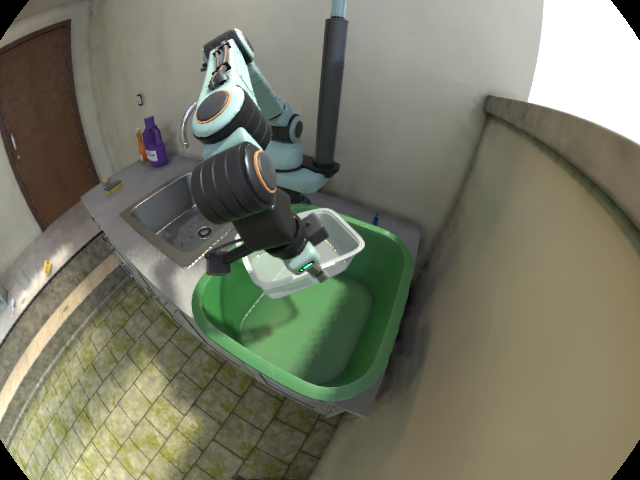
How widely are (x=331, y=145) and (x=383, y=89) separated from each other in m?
0.243

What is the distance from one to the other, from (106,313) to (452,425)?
2.153m

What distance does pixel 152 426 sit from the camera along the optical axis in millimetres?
731

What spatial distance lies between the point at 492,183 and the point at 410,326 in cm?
49.1

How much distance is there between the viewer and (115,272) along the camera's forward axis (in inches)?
51.08

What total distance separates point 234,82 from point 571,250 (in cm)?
32.0

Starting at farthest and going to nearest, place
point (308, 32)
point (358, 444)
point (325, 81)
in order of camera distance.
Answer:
point (308, 32), point (358, 444), point (325, 81)

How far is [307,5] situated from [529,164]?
2.363 feet

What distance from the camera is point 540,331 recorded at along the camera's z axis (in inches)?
4.91

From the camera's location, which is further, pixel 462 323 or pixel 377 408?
pixel 377 408

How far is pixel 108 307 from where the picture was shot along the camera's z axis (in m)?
1.220

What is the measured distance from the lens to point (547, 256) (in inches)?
5.89

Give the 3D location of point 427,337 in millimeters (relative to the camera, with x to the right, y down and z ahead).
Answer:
(247, 224, 448)

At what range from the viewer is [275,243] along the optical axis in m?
0.179

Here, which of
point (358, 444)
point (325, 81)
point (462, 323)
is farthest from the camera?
point (358, 444)

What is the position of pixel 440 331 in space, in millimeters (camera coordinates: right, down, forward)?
(243, 185, 389)

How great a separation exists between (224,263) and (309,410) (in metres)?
1.188

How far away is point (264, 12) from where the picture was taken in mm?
471

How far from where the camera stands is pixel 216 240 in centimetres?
61.5

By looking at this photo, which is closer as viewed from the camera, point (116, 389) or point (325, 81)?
point (325, 81)

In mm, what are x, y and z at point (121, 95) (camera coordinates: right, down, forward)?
(-1555, -1132, 1027)

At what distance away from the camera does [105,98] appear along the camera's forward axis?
1152mm

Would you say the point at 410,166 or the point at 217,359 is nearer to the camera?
the point at 410,166
